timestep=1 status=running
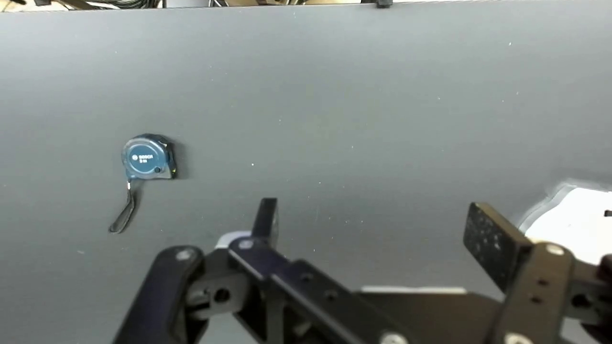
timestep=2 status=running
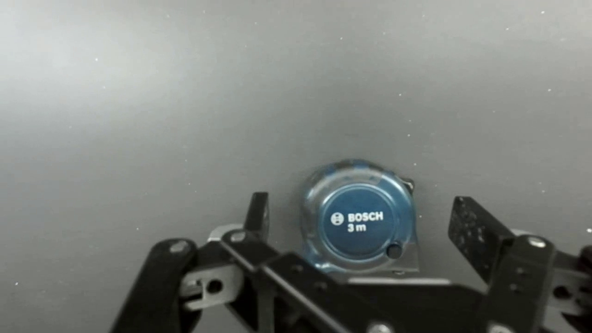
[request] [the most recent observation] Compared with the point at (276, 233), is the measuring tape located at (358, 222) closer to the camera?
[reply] Yes
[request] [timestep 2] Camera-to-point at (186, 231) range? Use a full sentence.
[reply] As far as I can tell, the point at (186, 231) is 21.5 centimeters from the camera.
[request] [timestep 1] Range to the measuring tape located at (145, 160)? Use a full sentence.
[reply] The depth of the measuring tape located at (145, 160) is 46.8 centimeters.
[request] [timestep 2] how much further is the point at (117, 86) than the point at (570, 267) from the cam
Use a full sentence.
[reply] Taking the point at (570, 267) as the reference, the point at (117, 86) is farther away by 9.7 centimeters.
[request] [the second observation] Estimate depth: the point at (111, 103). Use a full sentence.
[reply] The point at (111, 103) has a depth from the camera of 20.9 centimeters.
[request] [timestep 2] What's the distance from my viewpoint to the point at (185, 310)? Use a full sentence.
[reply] Measured from the camera, the point at (185, 310) is 10.3 centimeters away.
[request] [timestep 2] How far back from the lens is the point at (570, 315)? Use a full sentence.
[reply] In camera coordinates, the point at (570, 315) has a depth of 11.5 centimeters.
